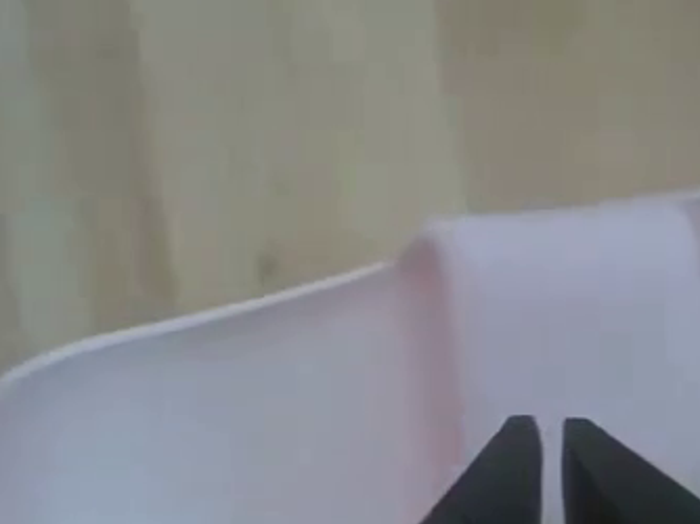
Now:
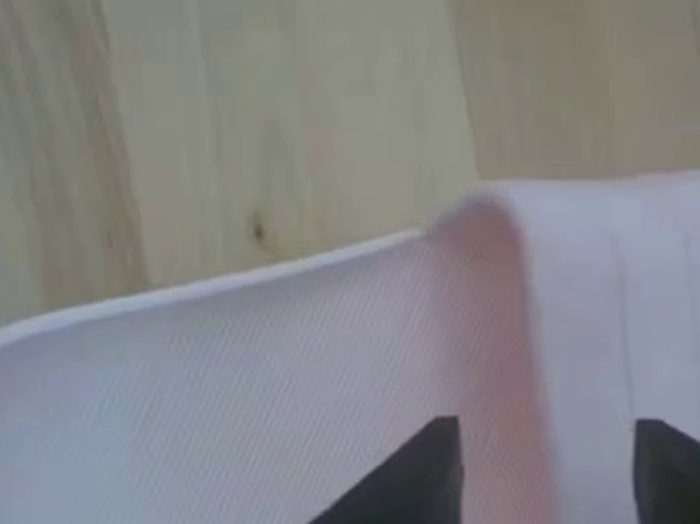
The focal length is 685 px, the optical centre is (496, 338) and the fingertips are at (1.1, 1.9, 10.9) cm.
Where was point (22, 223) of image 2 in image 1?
[82, 254]
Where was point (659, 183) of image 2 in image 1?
[610, 211]
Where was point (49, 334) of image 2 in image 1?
[82, 356]
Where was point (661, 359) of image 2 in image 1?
[599, 375]
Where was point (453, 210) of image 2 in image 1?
[412, 246]
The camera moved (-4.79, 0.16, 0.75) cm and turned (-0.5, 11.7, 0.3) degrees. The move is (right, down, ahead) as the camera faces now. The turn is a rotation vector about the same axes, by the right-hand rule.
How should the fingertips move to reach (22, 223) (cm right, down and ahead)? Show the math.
In image 1: (82, 254)
Lens distortion: small
With the camera's turn undone = (82, 254) rotated by (0.5, -11.7, -0.3) degrees = (-141, 236)
Parallax in x = -141 - 22 = -163 px
Pixels from centre = -141 - 496 = -637 px
Depth = (focal length × move right - pixels from centre × move ahead) / parallax = (685 × (-4.79) - (-637) × 0.75) / (-163) = (-3281.15 - (-477.75)) / (-163) = -2803.4 / (-163) = 17.2 cm
Right of the camera ≈ -12.1 cm
Down from the camera ≈ -2.9 cm
Offset = (right, down, depth) - fingertips = (-12.1, -2.9, 17.2) - (1.1, 1.9, 10.9) = (-13.2, -4.8, 6.3) cm
Is that point where the fingertips would close? no
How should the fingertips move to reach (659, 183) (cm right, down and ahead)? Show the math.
In image 1: (610, 211)
Lens distortion: small
With the camera's turn undone = (610, 211) rotated by (0.5, -11.7, -0.3) degrees = (468, 206)
Parallax in x = 468 - 659 = -191 px
Pixels from centre = 468 - 496 = -28 px
Depth = (focal length × move right - pixels from centre × move ahead) / parallax = (685 × (-4.79) - (-28) × 0.75) / (-191) = (-3281.15 - (-21)) / (-191) = -3260.15 / (-191) = 17.1 cm
Right of the camera = (x - centre x) × depth / focal length = (659 - 496) × 17.1 / 685 = 4.1 cm
Down from the camera = (y - centre y) × depth / focal length = (183 - 338) × 17.1 / 685 = -3.9 cm
Offset = (right, down, depth) - fingertips = (4.1, -3.9, 17.1) - (1.1, 1.9, 10.9) = (3.0, -5.8, 6.2) cm
Is that point where the fingertips would close? no
